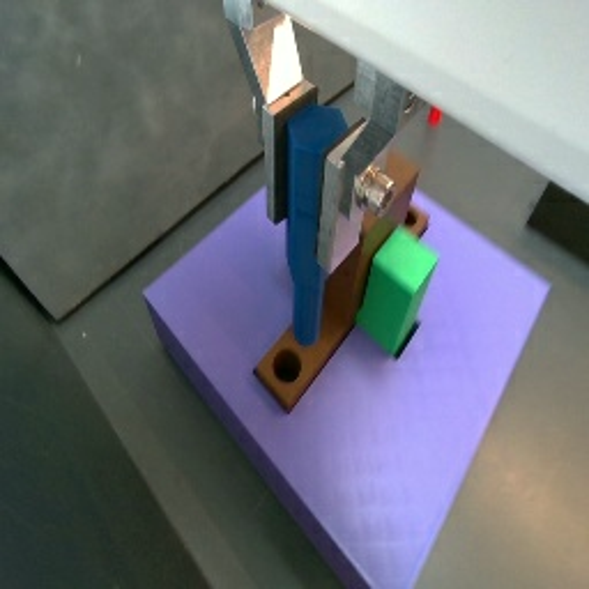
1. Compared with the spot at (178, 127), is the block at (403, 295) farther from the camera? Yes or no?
No
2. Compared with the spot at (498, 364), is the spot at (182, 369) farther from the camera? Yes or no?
Yes
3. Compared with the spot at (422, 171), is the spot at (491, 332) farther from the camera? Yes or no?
No
